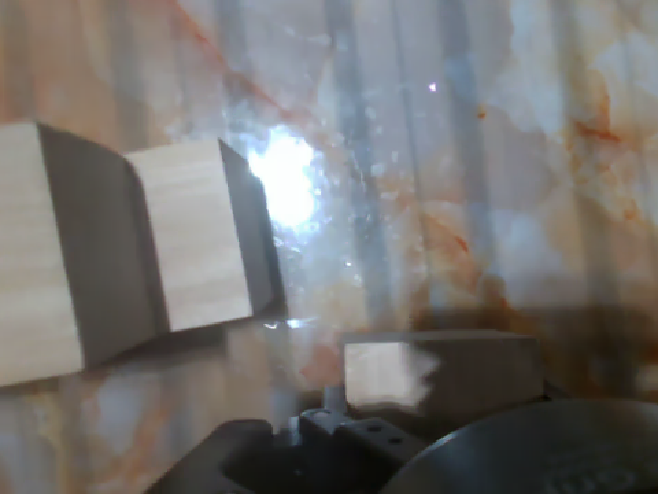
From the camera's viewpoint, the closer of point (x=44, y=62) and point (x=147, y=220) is point (x=147, y=220).
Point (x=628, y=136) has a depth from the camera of two hundred fifty-one millimetres.
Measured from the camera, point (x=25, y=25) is two hundred fifty-eight millimetres away.
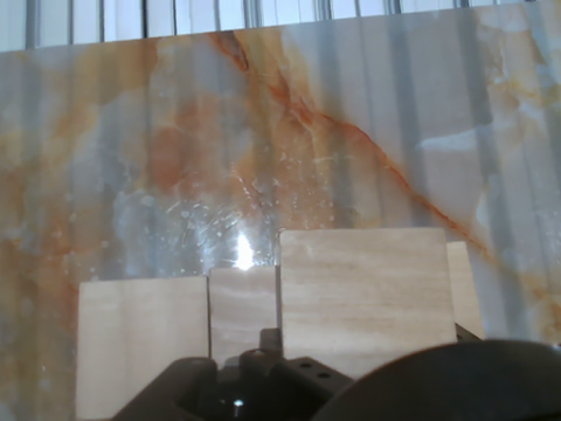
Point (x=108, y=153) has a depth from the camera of three hundred thirteen millimetres.
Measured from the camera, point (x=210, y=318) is two hundred thirty-nine millimetres away.
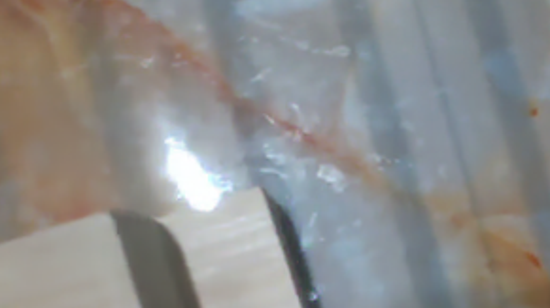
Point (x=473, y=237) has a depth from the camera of two hundred ninety-four millimetres.
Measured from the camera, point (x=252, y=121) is three hundred three millimetres away.
